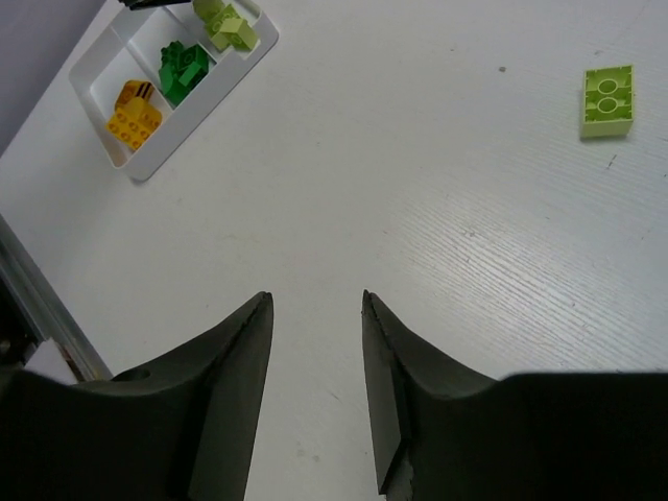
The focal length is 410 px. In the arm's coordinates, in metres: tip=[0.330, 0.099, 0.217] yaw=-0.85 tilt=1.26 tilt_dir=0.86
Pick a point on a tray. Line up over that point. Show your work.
Tray: pixel (210, 104)
Spot straight below the gripper: (427, 357)
Offset right in the image ~ -0.245 m
Offset up in the image ~ 0.311 m
Image right, in the arm's axes = (cos(yaw), sin(yaw)) = (cos(-0.85), sin(-0.85)) = (0.660, -0.751)
Image up, in the arm's axes = (-sin(yaw), cos(yaw)) = (0.751, 0.660)
Move = offset right * image right + offset up * image up = -0.245 * (0.660, -0.751) + 0.311 * (0.751, 0.660) = (0.072, 0.389) m
New position = tip + move = (0.330, 0.099) + (0.072, 0.389) = (0.402, 0.488) m
Length of the move = sqrt(0.072**2 + 0.389**2) = 0.396 m
Already lined up (within 0.02 m)? 0.396 >= 0.02, so no
